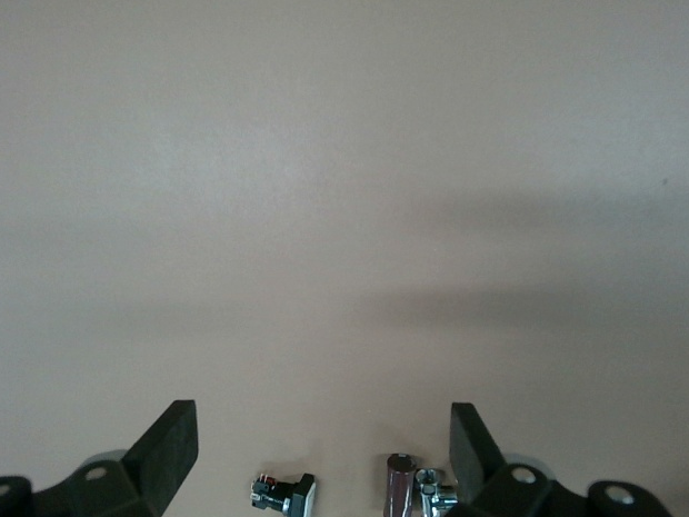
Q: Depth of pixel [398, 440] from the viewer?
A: about 428 mm
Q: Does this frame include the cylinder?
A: yes
